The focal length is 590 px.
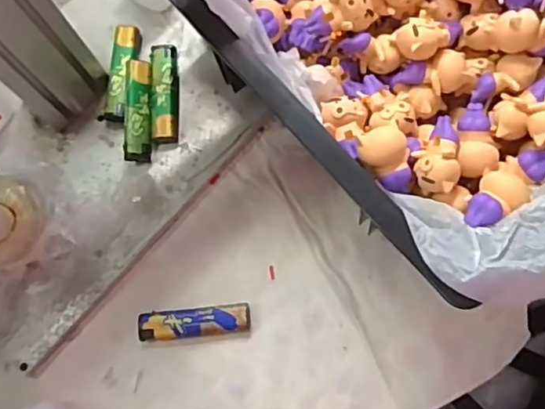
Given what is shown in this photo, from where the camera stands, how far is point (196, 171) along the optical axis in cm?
46.2

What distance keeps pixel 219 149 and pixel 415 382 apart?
0.225 meters

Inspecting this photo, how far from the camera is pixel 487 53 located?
40.4cm

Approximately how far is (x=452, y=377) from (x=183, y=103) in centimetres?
28.7

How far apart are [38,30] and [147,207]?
0.143 m

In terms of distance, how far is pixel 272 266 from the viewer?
0.442 meters

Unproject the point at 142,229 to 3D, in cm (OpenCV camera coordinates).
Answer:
(-9.8, 1.9, 45.1)

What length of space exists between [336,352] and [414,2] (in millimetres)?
244

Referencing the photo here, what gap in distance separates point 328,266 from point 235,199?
89mm

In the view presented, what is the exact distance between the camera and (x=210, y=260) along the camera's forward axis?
0.448 meters

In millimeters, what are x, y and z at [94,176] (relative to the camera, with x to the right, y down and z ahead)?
(-137, -21, 462)

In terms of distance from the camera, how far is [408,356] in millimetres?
412

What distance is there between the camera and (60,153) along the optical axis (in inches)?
18.58

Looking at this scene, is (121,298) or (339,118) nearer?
(339,118)

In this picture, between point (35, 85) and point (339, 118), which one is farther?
point (35, 85)

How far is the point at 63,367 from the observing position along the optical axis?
438 mm

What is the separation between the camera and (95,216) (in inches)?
17.75

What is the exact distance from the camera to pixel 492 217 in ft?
1.109

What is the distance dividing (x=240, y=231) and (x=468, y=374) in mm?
194

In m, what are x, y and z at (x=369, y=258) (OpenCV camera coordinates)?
(0.072, 0.040, 0.438)

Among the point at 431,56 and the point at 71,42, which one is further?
the point at 71,42
